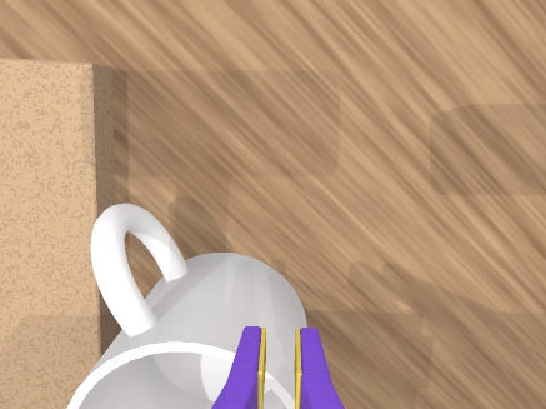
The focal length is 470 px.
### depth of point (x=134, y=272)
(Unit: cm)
21.0 cm

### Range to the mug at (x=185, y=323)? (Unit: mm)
142 mm

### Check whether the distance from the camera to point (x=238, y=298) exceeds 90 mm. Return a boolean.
true

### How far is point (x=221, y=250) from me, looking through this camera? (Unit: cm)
20.6 cm

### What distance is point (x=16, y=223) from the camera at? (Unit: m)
0.186 m

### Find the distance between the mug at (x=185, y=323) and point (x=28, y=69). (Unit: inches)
4.3 in

